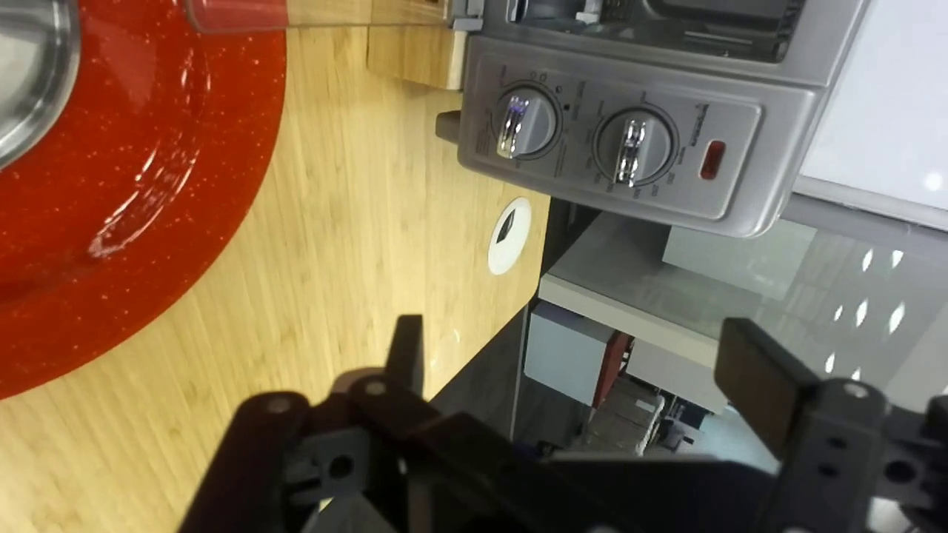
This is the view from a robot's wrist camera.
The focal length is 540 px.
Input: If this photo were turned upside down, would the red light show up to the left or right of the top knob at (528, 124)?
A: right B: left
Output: B
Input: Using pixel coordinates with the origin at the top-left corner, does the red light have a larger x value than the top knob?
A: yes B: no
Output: A
